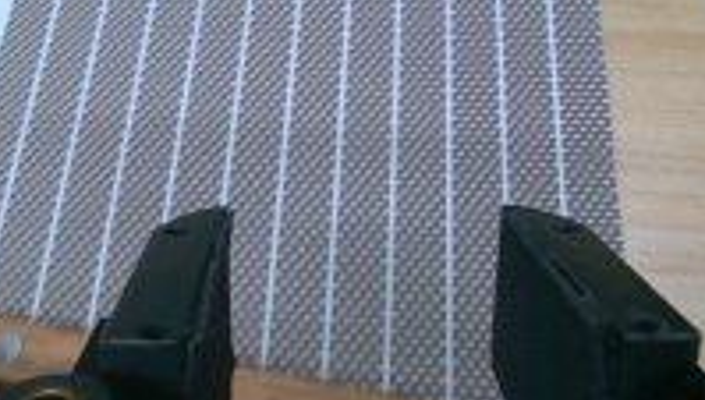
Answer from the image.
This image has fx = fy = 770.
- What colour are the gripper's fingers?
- The gripper's fingers are black.
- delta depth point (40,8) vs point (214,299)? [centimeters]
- Approximately 11.7 cm.
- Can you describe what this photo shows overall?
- A woven, striped mat lies on a light wooden surface. Two dark gripper fingers reach in from the bottom of the view, with an open gap between them. Nothing is being held in the gap.
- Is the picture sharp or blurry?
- Somewhat blurry and low-resolution
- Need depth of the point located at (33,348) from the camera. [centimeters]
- Close to 15.2 cm.
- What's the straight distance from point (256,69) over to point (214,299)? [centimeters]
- The distance is about 11.8 cm.
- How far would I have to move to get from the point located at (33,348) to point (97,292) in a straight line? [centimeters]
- About 1.9 cm, straight-line.
